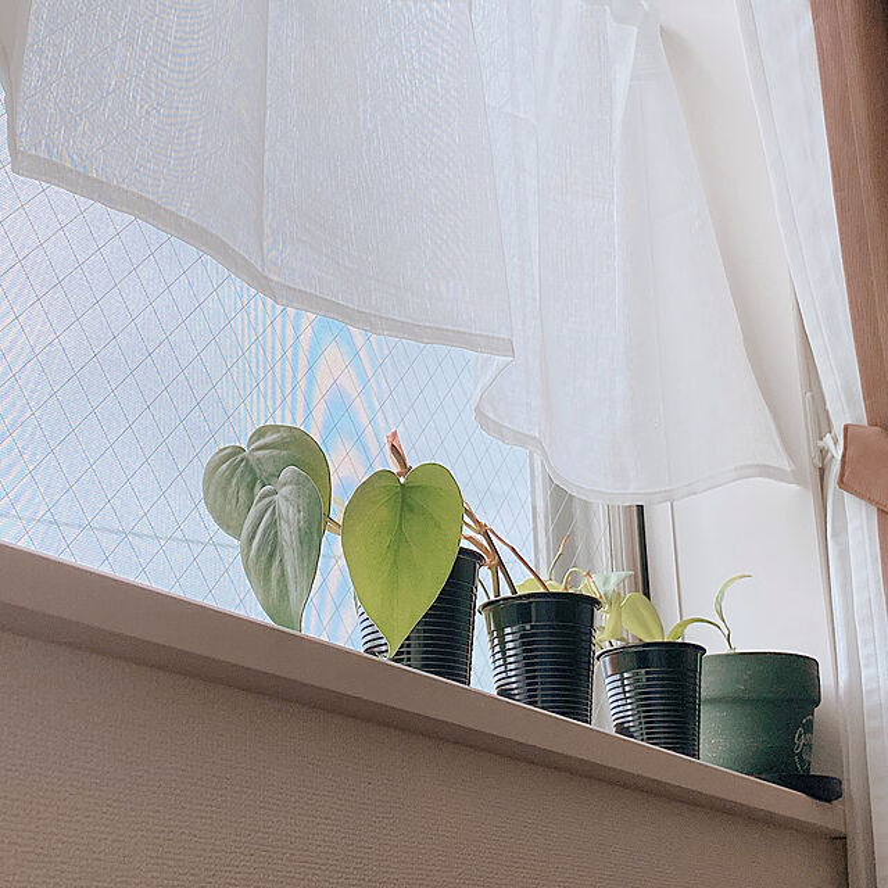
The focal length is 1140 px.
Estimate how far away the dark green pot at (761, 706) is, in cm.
126.0
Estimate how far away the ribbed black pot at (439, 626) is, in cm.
95.5
